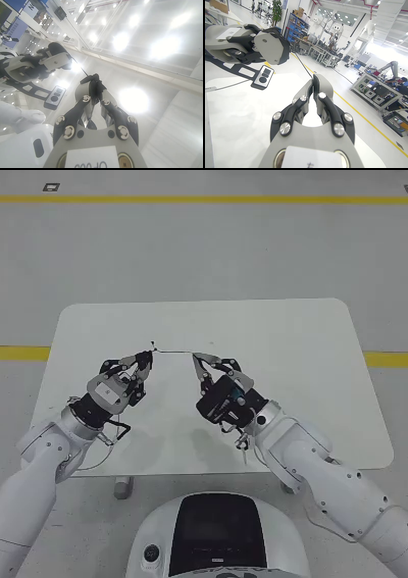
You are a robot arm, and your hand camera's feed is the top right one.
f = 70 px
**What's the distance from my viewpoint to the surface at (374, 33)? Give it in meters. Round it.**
About 4.83 m.

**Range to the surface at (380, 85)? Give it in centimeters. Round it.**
About 275 cm.

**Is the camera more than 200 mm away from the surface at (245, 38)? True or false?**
False.

